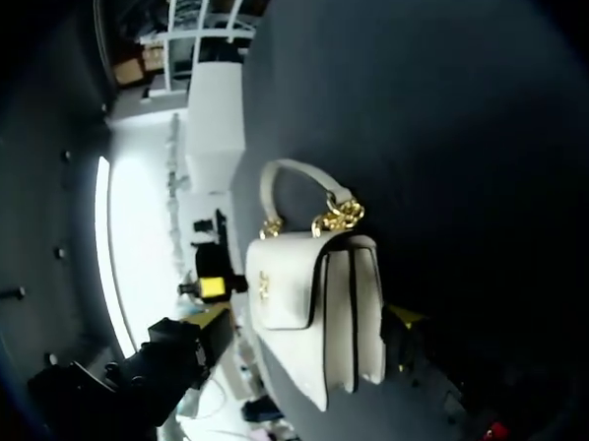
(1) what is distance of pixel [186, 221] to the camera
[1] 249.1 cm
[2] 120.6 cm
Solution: [1]
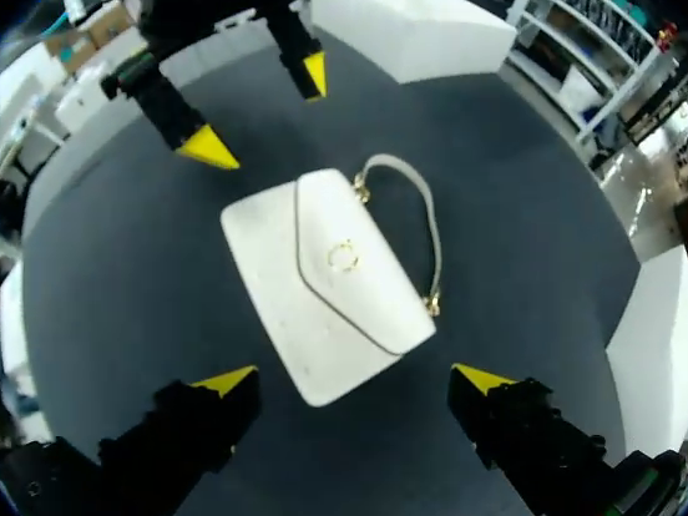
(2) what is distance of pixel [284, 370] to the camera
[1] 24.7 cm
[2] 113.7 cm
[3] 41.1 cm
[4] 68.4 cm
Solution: [1]
